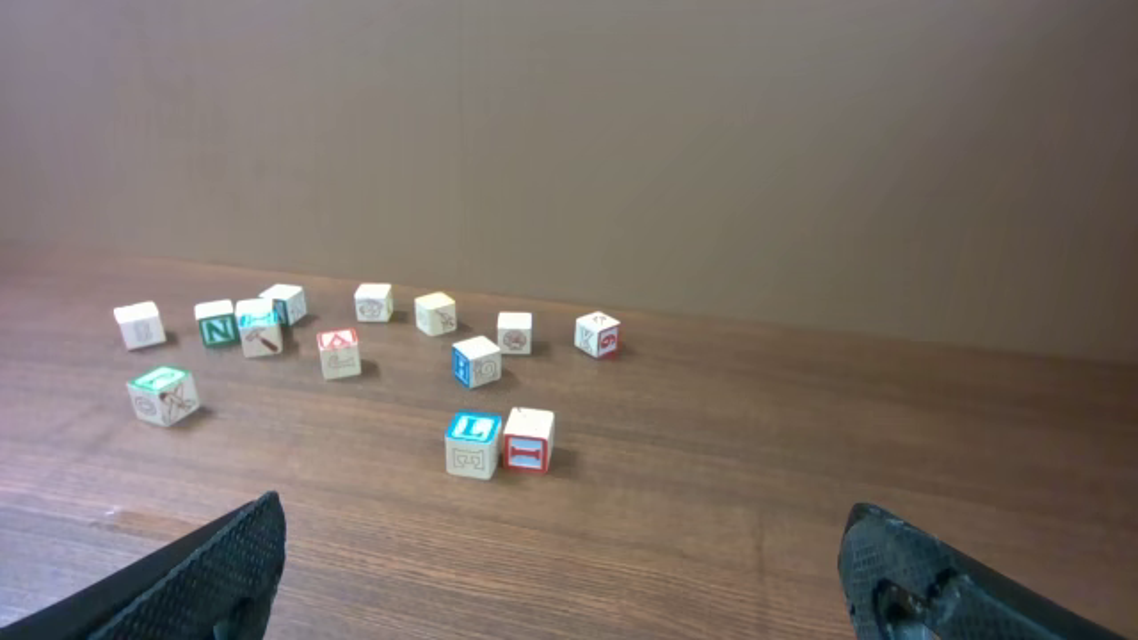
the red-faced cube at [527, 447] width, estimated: 31mm.
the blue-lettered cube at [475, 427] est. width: 36mm.
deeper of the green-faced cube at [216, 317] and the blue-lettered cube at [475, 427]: The green-faced cube.
